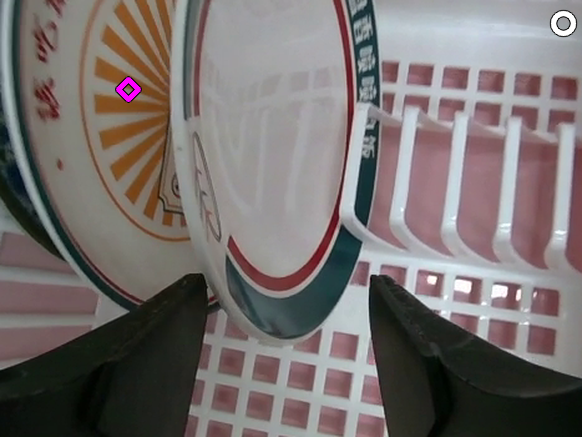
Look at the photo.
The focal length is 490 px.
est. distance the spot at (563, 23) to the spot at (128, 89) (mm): 231
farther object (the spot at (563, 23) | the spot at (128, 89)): spot at (563, 23)
